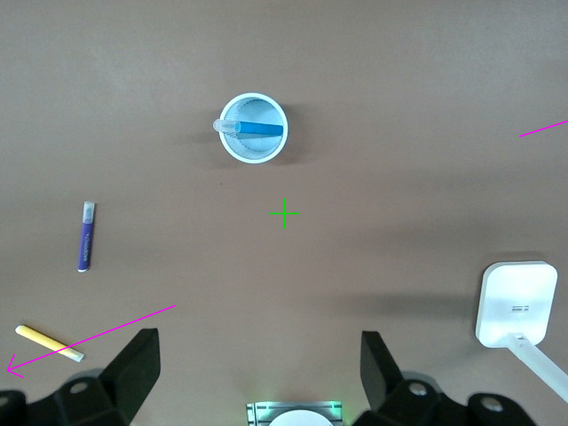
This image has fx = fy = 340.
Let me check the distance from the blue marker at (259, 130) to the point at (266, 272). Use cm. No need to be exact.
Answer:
25 cm.
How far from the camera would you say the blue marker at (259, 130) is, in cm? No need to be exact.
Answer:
49 cm.
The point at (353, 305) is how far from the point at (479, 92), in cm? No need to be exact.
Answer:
40 cm.
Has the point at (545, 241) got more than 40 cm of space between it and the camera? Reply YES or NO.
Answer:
YES.
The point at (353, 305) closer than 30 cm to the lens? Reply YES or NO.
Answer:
NO.
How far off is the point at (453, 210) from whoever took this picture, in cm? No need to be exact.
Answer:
57 cm.
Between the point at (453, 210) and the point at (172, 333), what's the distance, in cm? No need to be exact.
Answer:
55 cm.
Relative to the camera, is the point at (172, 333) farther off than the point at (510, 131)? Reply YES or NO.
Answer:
YES.
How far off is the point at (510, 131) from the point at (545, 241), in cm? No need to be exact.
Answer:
20 cm.
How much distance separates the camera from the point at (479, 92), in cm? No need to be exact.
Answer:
51 cm.
